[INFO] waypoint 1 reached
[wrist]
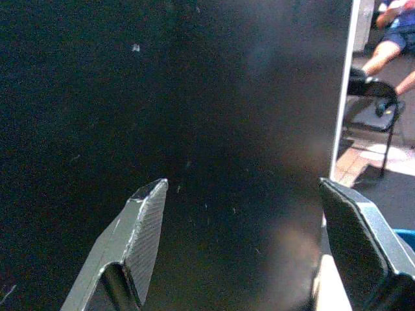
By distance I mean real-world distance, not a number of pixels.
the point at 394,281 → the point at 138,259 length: 7 cm
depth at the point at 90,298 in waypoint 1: 6 cm
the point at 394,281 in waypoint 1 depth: 7 cm
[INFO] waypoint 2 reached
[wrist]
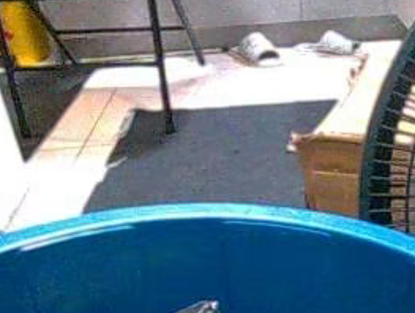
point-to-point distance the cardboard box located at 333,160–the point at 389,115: 74 cm
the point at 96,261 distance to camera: 30 cm
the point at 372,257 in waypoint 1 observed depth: 7 cm
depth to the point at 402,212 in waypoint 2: 36 cm
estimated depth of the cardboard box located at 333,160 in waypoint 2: 108 cm
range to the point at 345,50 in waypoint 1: 54 cm
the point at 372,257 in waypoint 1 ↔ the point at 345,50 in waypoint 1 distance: 57 cm
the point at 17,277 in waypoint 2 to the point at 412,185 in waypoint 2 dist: 21 cm
